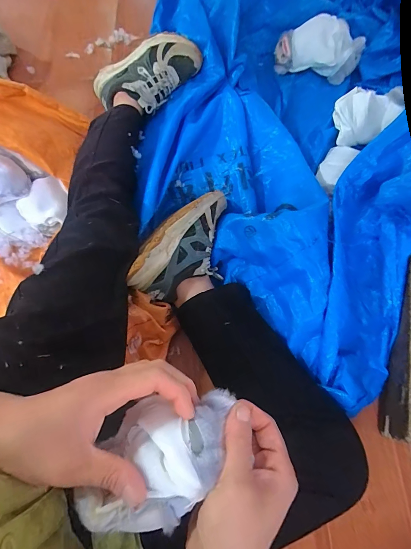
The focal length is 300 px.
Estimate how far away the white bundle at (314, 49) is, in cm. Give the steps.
Edges: (274, 47), (364, 47)
Actual size ≈ 23.2 cm
Size in the image = 364 - 274 = 90 px
Depth = focal length × actual size / size in the image = 300 × 23.2 / 90 = 77.3 cm
